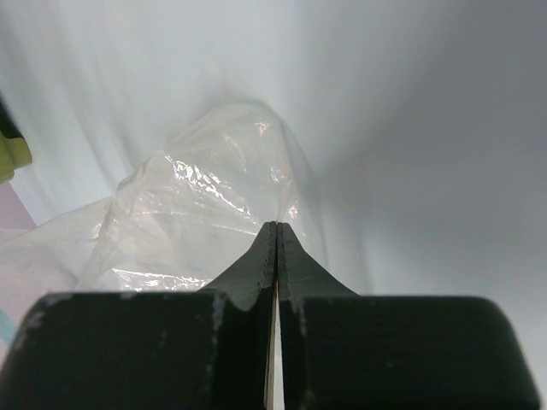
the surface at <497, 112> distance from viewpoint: 4.0 inches
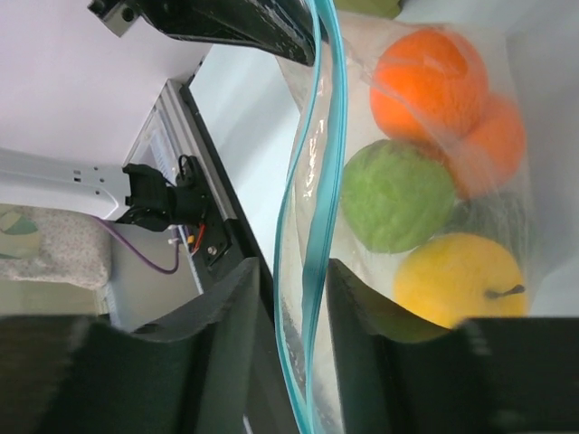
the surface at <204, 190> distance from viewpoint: 22.6 inches
